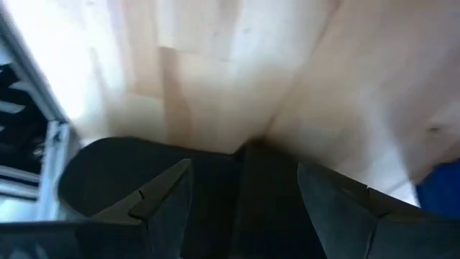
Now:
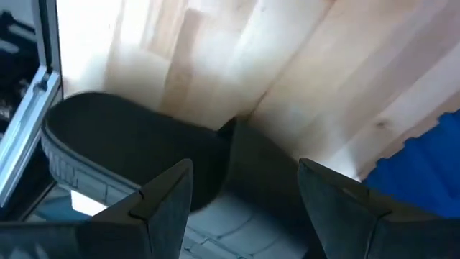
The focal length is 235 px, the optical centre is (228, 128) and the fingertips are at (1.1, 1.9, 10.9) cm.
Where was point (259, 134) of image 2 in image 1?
[279, 152]
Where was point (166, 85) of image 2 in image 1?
[167, 121]
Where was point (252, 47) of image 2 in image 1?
[245, 72]
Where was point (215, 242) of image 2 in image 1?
out of view
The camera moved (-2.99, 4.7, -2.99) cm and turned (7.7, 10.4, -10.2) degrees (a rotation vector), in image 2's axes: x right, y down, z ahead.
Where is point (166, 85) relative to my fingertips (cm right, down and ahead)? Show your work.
In image 1: (167, 121)
Lens distortion: small
Without the rotation = (167, 121) rotated by (-7.7, -10.4, 10.2) degrees = (118, 138)
Disparity in y = 138 - 85 = 53 px
Pixels from centre = 138 - 128 = 10 px
Depth = (focal length * move down - pixels from centre * move ahead) / disparity = (235 * 4.7 - 10 * (-2.99)) / 53 = (1104.5 - (-29.9)) / 53 = 1134.4 / 53 = 21.4 cm
Right of the camera = (x - centre x) * depth / focal length = (166 - 228) * 21.4 / 235 = -5.6 cm
Down from the camera = (y - centre y) * depth / focal length = (85 - 128) * 21.4 / 235 = -3.9 cm
From the fingertips = (right, down, depth) - fingertips = (-5.6, -3.9, 21.4) - (1.1, 1.9, 10.9) = (-6.7, -5.8, 10.5) cm
If I closed now, would that point be between the fingertips? no
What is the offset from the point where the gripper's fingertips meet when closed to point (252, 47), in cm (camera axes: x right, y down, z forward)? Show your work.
In image 1: (245, 72)
Lens distortion: small
Without the rotation = (245, 72) rotated by (-7.7, -10.4, 10.2) degrees = (209, 104)
Disparity in y = 104 - 47 = 57 px
Pixels from centre = 104 - 128 = -24 px
Depth = (focal length * move down - pixels from centre * move ahead) / disparity = (235 * 4.7 - (-24) * (-2.99)) / 57 = (1104.5 - 71.76) / 57 = 1032.74 / 57 = 18.1 cm
Right of the camera = (x - centre x) * depth / focal length = (252 - 228) * 18.1 / 235 = 1.8 cm
Down from the camera = (y - centre y) * depth / focal length = (47 - 128) * 18.1 / 235 = -6.2 cm
From the fingertips = (right, down, depth) - fingertips = (1.8, -6.2, 18.1) - (1.1, 1.9, 10.9) = (0.7, -8.1, 7.2) cm
If I closed now, would that point be between the fingertips? no
